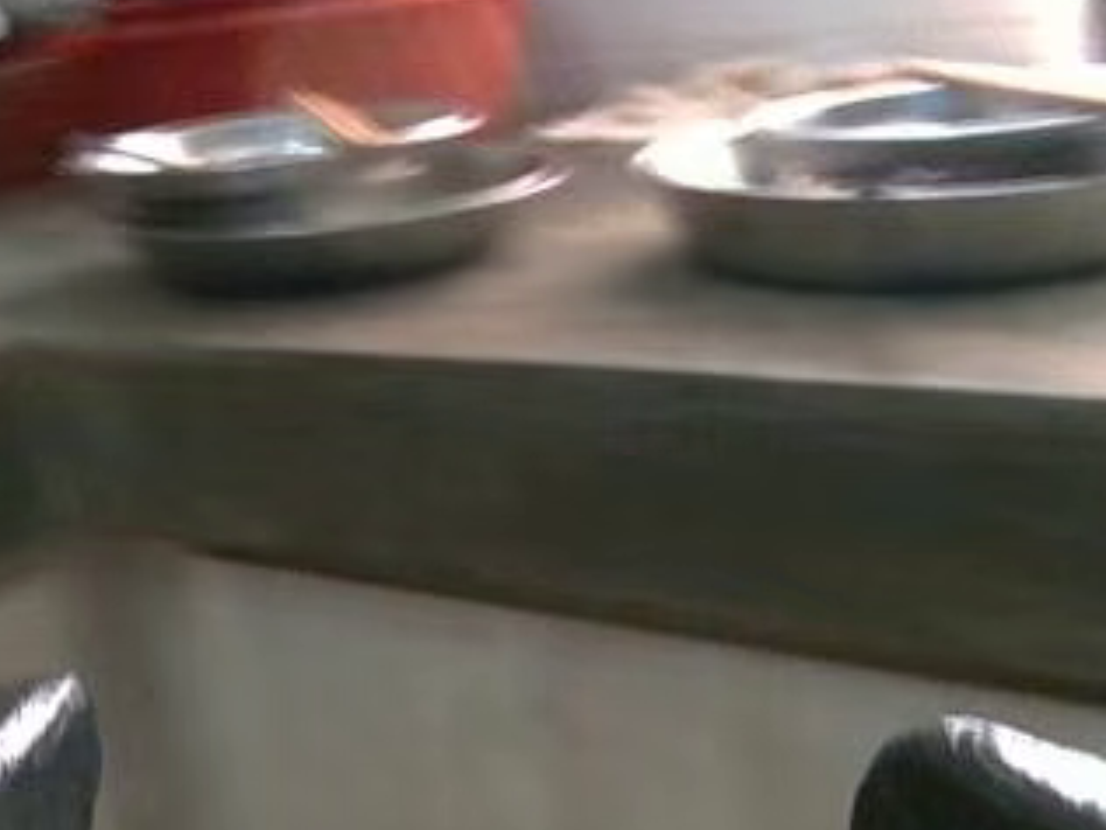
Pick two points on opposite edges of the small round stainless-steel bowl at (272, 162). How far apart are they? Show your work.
Actual span ≈ 15.0 cm
Edge pixels: (83, 182), (470, 142)
Span in the image = √((470 − 83)² + (182 − 142)²) = 389 px
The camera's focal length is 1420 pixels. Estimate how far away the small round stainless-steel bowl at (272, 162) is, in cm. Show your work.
Depth = focal length × actual span ÷ span in the image = 1420 × 15.0 ÷ 389 = 54.8 cm
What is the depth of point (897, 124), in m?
0.53
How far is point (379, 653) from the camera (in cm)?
52.0
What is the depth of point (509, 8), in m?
0.82
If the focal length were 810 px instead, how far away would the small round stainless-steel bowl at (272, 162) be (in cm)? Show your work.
Depth = focal length × actual span ÷ span in the image = 810 × 15.0 ÷ 389 = 31.2 cm
